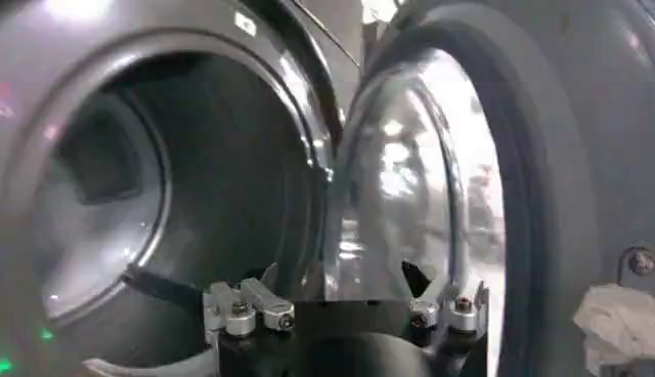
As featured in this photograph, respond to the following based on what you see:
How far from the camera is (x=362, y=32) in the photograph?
73.2 cm
